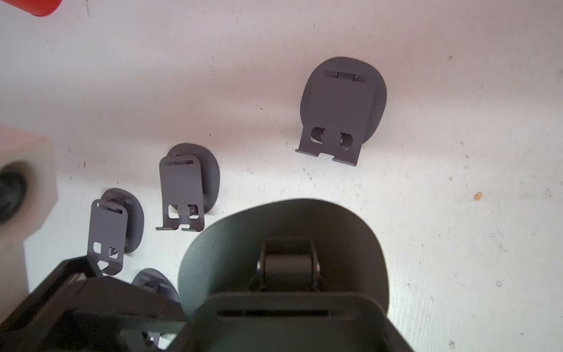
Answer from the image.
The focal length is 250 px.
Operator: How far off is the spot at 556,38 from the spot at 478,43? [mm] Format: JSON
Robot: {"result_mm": 56}
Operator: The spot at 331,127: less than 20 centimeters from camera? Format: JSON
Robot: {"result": false}
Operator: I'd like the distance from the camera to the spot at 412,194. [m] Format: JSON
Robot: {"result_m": 0.240}
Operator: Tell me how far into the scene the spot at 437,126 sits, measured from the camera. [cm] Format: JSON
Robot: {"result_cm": 23.1}
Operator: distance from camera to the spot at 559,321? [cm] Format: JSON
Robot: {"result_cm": 20.9}
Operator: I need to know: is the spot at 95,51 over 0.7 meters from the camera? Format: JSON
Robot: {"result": false}
